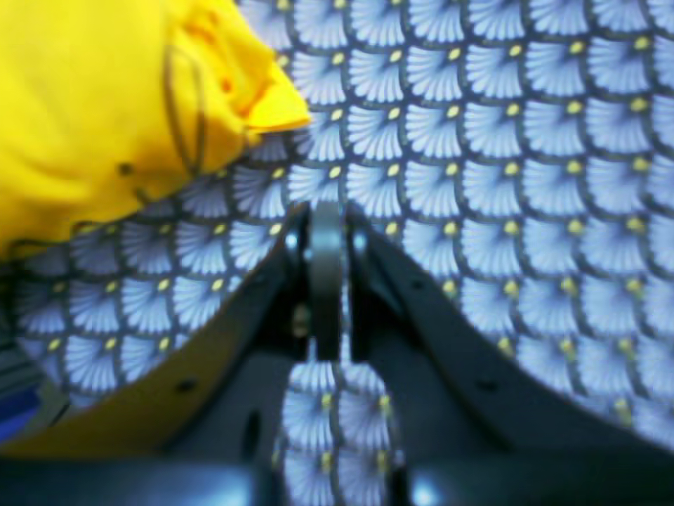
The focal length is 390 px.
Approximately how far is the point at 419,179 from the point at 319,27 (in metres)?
0.09

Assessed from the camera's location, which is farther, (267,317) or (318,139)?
(318,139)

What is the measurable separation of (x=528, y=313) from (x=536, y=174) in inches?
2.56

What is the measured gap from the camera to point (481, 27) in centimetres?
18.0

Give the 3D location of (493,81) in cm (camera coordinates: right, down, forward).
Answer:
(7.4, -8.0, 17.9)

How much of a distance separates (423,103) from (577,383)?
0.15m

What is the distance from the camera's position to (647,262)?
176mm

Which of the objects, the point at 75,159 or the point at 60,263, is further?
the point at 60,263

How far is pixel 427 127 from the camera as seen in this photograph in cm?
18.1

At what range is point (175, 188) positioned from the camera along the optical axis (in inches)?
7.07

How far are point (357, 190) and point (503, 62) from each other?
0.09 m

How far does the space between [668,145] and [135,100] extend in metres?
0.23

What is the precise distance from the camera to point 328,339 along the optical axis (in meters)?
0.10

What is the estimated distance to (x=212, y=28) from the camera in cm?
15.9

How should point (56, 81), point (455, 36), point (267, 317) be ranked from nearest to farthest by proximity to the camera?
point (267, 317)
point (56, 81)
point (455, 36)

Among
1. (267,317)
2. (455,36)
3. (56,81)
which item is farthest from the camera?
(455,36)

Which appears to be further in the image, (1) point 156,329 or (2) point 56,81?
(1) point 156,329

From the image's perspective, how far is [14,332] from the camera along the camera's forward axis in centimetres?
19.2

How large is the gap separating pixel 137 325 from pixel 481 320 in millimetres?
168

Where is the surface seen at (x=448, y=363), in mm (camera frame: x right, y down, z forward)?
(18, 18, 62)

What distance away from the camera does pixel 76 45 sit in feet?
0.48

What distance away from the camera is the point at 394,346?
0.271 ft

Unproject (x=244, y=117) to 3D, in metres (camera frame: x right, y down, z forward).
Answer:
(-0.041, -0.061, 0.173)
